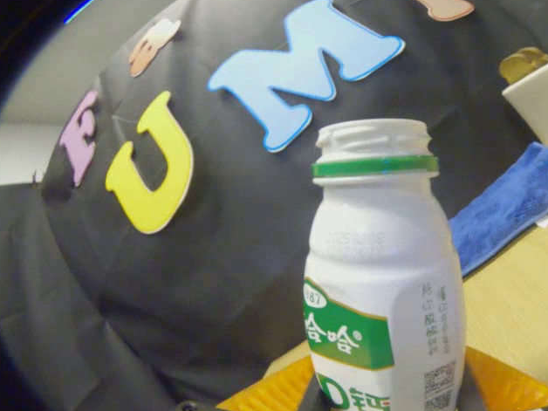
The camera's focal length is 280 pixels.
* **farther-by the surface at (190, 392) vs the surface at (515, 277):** 22 inches
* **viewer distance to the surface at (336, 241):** 3 inches
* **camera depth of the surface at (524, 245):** 8 inches
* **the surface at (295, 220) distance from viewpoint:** 22 inches
